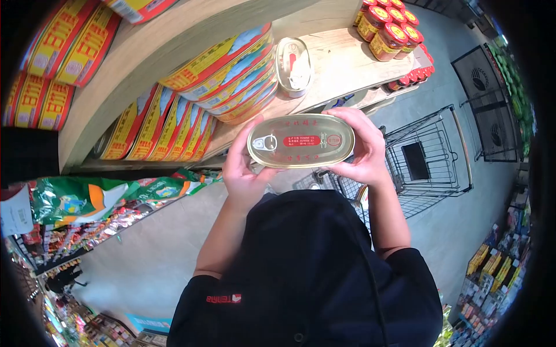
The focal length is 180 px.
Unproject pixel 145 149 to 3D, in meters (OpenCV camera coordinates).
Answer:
(-0.170, -0.039, 0.194)

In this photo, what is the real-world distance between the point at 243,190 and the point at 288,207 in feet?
0.531

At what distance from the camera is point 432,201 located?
62.4cm

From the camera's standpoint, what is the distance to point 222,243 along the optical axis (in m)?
0.328

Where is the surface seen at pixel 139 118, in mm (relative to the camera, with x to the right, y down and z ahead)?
(-155, -70, 159)

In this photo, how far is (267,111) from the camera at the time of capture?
1.184 feet

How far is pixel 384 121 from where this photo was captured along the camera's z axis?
132.8 centimetres

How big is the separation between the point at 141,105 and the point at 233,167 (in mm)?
152

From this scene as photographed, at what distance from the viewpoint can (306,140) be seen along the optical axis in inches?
9.11

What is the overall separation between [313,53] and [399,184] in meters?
1.073

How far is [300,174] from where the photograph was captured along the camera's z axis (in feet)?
4.743

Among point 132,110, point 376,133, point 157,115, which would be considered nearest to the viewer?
point 132,110

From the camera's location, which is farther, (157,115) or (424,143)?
(424,143)

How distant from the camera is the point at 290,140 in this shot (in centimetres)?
23.4

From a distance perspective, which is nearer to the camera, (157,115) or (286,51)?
(157,115)

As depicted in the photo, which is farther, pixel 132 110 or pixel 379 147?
pixel 379 147

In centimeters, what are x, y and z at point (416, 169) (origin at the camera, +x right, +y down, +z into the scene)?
(84.5, -4.9, 77.5)

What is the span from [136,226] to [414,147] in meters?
2.648

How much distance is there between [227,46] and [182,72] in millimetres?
49

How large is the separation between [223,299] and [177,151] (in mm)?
247

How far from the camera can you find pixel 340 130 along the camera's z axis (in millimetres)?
223

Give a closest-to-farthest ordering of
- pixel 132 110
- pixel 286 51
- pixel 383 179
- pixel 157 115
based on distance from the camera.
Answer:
pixel 132 110
pixel 157 115
pixel 383 179
pixel 286 51

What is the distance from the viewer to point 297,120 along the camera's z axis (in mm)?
224
